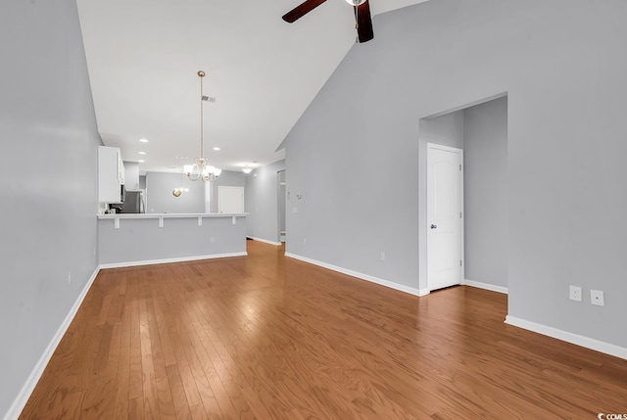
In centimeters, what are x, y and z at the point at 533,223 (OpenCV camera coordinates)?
(208, 13, 269)

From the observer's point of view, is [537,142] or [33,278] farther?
[537,142]

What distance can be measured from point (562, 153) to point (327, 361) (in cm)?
268

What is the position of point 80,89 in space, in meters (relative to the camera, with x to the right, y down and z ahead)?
(-2.96, -1.53, 3.61)

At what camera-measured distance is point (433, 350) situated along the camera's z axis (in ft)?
7.56

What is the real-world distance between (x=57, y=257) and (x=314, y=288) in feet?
9.34

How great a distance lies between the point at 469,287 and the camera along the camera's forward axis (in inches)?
165

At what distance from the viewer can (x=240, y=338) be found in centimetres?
249

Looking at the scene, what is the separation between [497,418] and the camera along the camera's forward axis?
1539mm

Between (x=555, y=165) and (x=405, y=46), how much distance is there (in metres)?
2.44

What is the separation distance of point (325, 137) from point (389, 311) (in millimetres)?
3522

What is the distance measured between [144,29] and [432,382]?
5100 millimetres

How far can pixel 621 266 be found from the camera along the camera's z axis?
220cm

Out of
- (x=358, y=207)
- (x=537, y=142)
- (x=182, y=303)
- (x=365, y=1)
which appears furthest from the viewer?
(x=358, y=207)

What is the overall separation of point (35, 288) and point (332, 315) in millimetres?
2418

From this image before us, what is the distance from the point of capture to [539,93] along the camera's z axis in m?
2.63

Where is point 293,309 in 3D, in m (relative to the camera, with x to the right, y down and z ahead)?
(-0.23, 1.13, 3.20)

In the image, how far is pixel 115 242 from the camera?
5.52 m

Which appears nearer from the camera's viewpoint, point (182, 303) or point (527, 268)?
point (527, 268)

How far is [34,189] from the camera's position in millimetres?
1872

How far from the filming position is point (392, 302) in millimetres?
3469

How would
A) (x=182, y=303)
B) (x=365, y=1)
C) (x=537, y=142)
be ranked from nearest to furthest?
(x=365, y=1)
(x=537, y=142)
(x=182, y=303)
